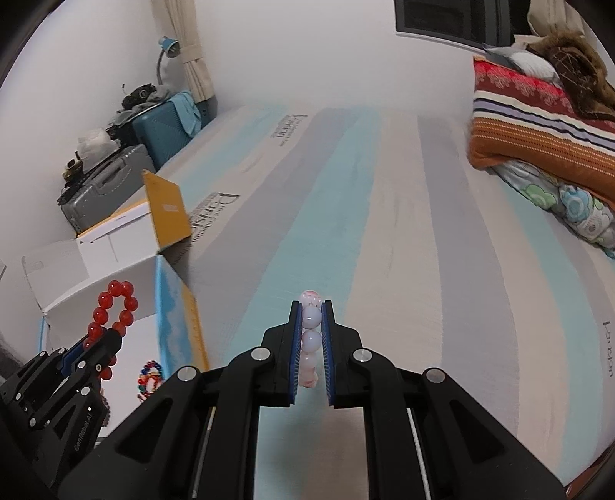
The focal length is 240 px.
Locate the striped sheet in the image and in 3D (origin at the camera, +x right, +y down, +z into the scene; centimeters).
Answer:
(365, 215), at (11.0, -7.5, 49.5)

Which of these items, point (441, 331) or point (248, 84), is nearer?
point (441, 331)

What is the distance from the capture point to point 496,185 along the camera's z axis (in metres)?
0.570

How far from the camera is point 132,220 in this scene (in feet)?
1.441

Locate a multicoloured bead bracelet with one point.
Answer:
(151, 379)

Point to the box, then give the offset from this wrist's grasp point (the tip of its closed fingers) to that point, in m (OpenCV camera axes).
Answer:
(117, 274), offset (-0.295, -0.002, 0.132)

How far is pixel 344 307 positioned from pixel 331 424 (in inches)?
6.78

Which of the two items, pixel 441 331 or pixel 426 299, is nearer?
pixel 441 331

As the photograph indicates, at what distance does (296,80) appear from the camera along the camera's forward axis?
92.5 cm

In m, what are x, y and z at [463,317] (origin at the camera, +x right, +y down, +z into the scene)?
(0.234, 0.104, 0.308)

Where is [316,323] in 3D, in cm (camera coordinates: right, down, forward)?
(0.1, 3.7, 11.6)

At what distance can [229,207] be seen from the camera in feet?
1.823

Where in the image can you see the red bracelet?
[115, 304]

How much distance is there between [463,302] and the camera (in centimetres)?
32.7

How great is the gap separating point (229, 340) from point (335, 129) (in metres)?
0.823

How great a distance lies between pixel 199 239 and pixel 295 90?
91.7 centimetres

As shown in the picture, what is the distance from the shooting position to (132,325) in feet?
1.076

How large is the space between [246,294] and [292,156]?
0.516 meters

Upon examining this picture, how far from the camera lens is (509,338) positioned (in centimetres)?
26.6

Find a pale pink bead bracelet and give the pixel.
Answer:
(310, 339)

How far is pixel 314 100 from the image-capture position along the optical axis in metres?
0.984

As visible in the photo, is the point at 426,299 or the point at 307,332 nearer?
the point at 307,332
